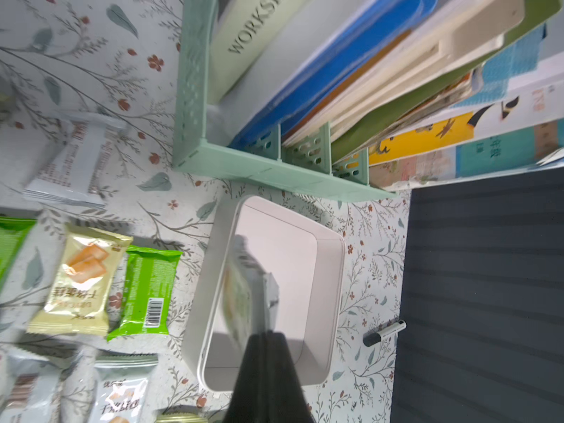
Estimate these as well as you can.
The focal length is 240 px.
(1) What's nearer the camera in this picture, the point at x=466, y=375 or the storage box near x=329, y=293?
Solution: the storage box near x=329, y=293
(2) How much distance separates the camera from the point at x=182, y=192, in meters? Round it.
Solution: 0.26 meters
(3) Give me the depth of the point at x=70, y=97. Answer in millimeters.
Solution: 201 millimeters
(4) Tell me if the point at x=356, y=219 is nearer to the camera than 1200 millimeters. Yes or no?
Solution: yes
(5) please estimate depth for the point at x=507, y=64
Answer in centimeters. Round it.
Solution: 20 centimeters
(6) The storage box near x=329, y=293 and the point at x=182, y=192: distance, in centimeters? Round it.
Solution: 24 centimeters
